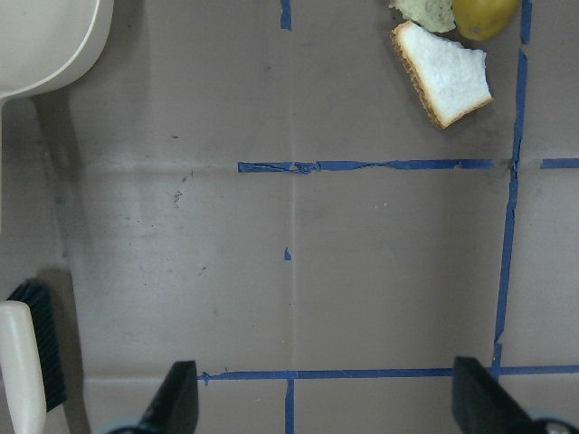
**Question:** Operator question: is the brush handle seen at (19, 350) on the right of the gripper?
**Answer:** No.

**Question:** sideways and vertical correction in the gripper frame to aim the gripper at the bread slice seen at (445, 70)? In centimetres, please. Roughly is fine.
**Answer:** The sideways and vertical offset from the gripper's axis to the bread slice seen at (445, 70) is 14 centimetres to the right and 17 centimetres up.

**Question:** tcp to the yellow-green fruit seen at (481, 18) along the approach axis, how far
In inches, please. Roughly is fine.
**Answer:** The approach-axis offset between the TCP and the yellow-green fruit seen at (481, 18) is 9 inches.

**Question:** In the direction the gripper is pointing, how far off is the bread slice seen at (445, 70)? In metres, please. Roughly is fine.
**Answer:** Along the gripper's pointing direction, the bread slice seen at (445, 70) lies ahead of the fingertips by 0.27 metres.

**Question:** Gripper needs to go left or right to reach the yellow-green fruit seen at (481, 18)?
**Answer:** Aligning the TCP with the yellow-green fruit seen at (481, 18) requires a shift to the right.

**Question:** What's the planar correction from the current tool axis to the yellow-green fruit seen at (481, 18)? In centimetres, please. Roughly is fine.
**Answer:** To center the yellow-green fruit seen at (481, 18) on the tool axis, the gripper moves 15 centimetres to the right and 21 centimetres up.

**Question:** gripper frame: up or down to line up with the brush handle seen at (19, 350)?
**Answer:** In the end effector's frame, pointing straight at the brush handle seen at (19, 350) requires the gripper to move down.

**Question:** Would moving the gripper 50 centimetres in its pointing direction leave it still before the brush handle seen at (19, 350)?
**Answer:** No.

